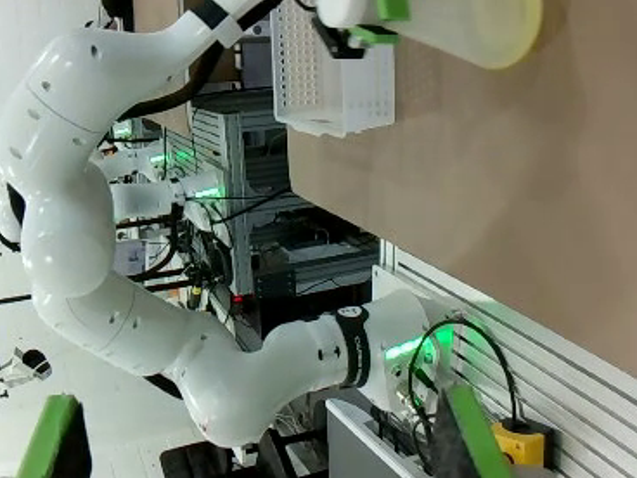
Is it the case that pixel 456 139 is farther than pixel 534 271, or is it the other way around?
pixel 456 139

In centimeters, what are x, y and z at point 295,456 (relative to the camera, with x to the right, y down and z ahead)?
(-11.0, 121.2, 337.4)

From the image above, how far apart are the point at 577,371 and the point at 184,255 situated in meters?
1.822

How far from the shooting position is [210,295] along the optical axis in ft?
7.057

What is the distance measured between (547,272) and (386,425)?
2.039 ft

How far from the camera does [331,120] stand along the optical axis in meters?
0.764

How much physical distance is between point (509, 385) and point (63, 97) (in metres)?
0.651

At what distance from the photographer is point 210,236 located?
2068mm

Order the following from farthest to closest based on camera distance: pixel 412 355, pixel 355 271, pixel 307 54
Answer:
pixel 355 271 > pixel 412 355 > pixel 307 54

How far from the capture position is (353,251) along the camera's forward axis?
2392mm

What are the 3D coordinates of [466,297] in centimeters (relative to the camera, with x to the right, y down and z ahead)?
(21.4, 8.2, 88.6)

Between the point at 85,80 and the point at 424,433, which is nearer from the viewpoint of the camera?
the point at 85,80

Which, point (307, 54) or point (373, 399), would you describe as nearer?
point (307, 54)

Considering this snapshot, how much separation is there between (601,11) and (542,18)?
64 millimetres

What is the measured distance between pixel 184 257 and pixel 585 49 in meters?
2.037

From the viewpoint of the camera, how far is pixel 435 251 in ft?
2.308

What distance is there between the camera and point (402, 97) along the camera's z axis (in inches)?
28.18

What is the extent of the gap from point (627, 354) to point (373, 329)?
0.500m

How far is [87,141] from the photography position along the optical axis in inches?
23.26

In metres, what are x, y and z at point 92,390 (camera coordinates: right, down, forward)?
(-1.429, 0.979, 3.764)

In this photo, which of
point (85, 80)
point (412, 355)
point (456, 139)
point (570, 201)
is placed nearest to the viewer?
point (570, 201)

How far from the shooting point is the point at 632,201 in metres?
0.447

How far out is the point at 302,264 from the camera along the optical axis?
2224 mm
